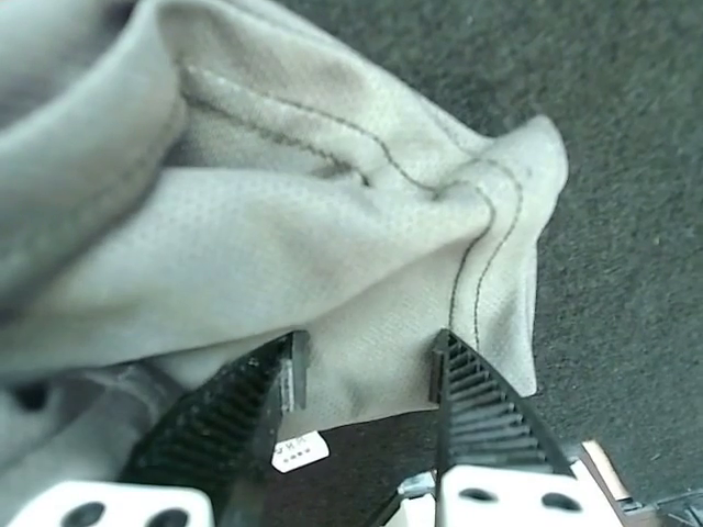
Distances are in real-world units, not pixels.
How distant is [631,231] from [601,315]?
29 millimetres

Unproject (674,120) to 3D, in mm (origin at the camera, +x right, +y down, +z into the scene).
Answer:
(73, -30, 109)

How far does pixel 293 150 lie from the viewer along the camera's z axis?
106 millimetres

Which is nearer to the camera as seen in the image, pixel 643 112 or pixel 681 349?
pixel 643 112

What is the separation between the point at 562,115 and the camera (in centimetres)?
10.5

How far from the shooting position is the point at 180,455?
3.33 inches

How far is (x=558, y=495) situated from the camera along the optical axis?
7.5cm

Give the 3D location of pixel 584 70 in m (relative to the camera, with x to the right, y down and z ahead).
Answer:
(0.049, -0.037, 0.100)

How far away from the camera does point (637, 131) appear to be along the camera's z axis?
0.360 ft

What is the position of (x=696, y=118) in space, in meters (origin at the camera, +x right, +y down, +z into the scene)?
(0.079, -0.030, 0.109)

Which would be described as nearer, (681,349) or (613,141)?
(613,141)

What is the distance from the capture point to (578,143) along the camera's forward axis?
11.0 cm

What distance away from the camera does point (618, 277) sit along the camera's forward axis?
0.136 m

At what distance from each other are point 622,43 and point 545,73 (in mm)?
16

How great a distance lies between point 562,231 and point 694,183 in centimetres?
3.3

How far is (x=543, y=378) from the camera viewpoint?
158 millimetres

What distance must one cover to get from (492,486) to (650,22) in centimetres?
9.0

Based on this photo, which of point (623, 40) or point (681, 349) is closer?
point (623, 40)

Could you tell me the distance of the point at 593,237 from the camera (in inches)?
4.97
